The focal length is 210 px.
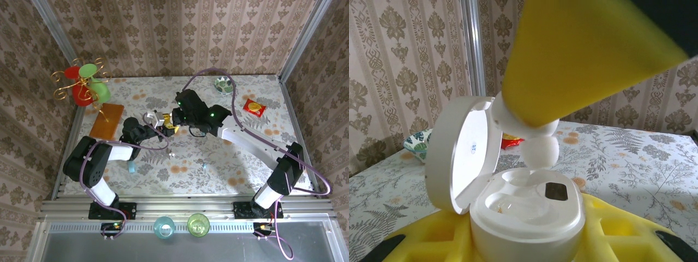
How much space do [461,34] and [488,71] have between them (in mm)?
151

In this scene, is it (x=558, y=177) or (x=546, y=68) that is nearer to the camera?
(x=546, y=68)

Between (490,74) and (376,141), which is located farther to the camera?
(490,74)

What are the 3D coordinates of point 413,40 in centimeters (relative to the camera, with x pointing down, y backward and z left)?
(-24.1, -55.6, 29.4)

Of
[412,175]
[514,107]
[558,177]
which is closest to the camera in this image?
[514,107]

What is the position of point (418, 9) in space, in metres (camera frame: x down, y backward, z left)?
(-0.321, -0.554, 0.283)

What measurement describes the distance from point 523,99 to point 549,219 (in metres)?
0.036

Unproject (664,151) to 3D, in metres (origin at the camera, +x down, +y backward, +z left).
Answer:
(0.050, -0.505, -0.334)

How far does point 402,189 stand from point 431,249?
0.412 meters

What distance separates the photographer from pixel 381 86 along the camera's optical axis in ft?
1.611

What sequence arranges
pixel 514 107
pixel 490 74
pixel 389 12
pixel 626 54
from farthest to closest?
pixel 490 74 > pixel 389 12 > pixel 514 107 > pixel 626 54

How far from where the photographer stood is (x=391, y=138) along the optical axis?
20.92 inches

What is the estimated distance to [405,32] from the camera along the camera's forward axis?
1.739 feet

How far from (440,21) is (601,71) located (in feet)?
2.358

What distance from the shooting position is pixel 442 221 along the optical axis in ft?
0.215

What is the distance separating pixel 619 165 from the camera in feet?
1.497

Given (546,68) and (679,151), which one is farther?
(679,151)

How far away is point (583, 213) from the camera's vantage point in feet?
0.227

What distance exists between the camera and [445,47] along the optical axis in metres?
0.662

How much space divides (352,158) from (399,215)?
216mm

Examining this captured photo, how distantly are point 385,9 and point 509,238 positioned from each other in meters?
0.607

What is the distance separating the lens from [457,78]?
73.3 centimetres

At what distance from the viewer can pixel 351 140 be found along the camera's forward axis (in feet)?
1.465
